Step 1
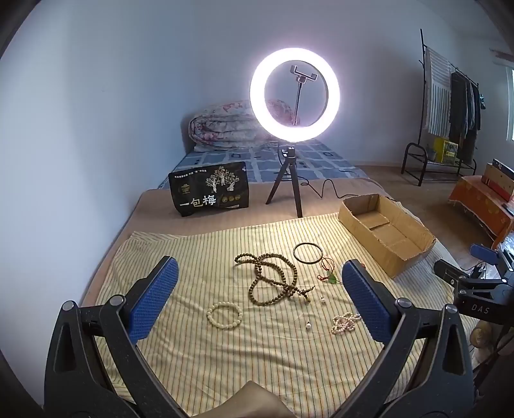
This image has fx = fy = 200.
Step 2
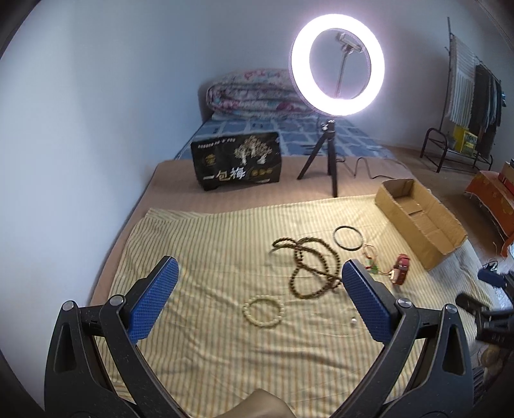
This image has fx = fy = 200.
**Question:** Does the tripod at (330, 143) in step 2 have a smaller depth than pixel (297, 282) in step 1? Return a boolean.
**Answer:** False

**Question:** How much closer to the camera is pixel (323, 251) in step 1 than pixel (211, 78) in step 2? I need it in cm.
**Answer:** 78.5 centimetres

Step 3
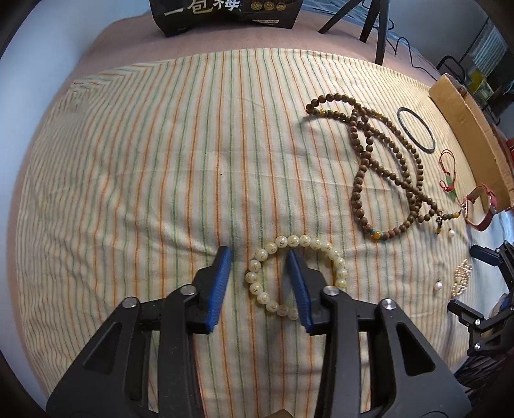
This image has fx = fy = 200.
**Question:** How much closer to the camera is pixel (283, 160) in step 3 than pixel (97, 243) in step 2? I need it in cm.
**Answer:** 18.9 centimetres

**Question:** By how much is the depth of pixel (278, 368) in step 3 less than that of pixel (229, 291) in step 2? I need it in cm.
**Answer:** 21.3 centimetres

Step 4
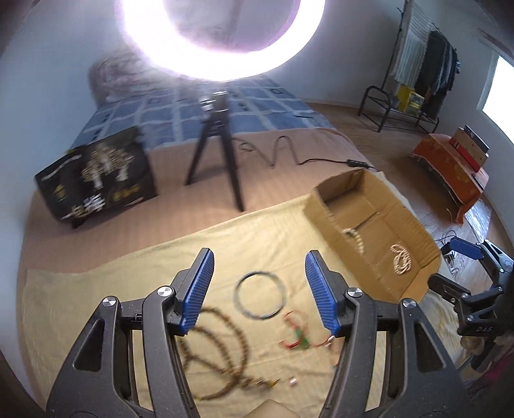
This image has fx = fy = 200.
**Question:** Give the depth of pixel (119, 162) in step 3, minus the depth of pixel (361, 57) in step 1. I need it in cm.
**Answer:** -118.3 centimetres

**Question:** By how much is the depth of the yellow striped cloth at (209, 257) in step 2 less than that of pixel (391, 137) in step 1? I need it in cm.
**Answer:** 140.1 centimetres

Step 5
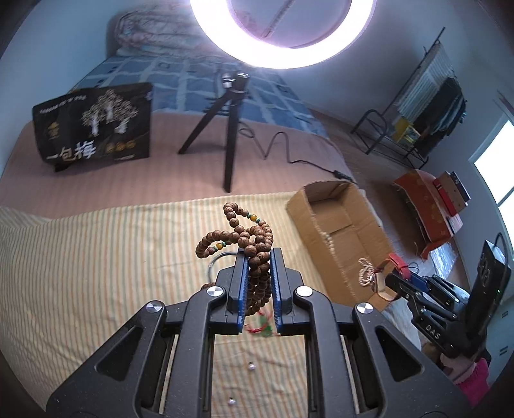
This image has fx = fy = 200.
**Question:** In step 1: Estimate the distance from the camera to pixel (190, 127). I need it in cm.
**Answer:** 115.9 centimetres

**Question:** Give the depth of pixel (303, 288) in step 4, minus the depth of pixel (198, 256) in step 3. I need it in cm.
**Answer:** 15.3 centimetres

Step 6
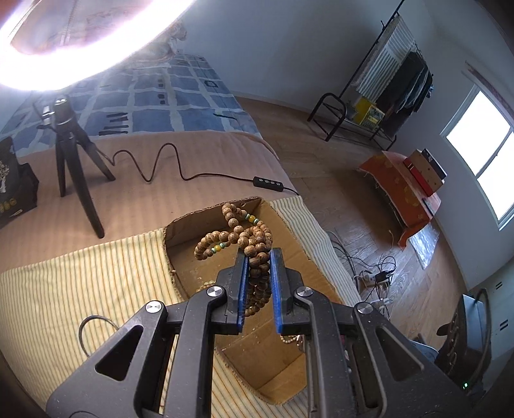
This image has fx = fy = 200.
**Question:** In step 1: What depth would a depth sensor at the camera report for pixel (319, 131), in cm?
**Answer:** 50.4 centimetres

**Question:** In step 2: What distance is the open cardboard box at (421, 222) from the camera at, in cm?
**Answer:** 40.3 centimetres

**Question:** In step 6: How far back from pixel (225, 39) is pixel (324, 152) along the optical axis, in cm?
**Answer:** 44.0 centimetres

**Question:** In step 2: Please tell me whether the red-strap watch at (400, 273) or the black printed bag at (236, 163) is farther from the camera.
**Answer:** The black printed bag

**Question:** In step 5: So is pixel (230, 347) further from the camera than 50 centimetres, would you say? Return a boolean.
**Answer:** False

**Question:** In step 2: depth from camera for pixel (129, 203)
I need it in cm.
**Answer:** 47.1 centimetres

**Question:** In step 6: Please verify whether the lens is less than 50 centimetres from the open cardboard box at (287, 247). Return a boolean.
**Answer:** True

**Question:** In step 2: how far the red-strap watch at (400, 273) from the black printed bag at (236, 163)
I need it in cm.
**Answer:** 45.0 centimetres

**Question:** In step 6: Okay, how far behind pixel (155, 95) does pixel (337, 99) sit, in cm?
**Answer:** 89.7 centimetres

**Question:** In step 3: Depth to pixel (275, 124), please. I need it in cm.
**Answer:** 14.8 centimetres

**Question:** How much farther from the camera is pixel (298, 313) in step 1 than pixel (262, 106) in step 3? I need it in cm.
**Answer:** 16.2 centimetres

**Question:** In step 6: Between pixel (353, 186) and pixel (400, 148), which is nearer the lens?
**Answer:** Pixel (353, 186)

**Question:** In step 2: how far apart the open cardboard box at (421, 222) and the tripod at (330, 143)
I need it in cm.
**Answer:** 33.7 centimetres

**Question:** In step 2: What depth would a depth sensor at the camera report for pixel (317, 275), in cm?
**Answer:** 32.8 centimetres

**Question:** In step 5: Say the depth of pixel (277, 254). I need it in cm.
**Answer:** 11.1 centimetres

